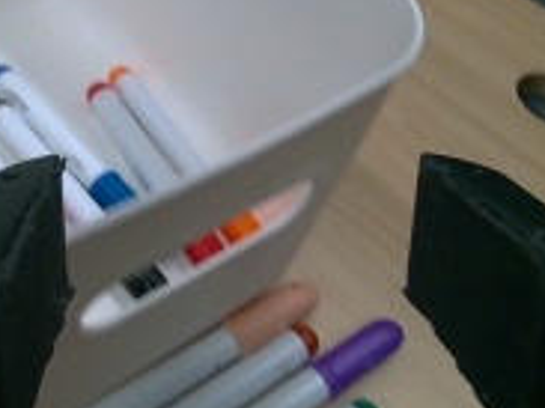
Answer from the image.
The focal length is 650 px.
1. Work out which of point <335, 290> and point <230, 278> is closer to the camera.
Point <230, 278>
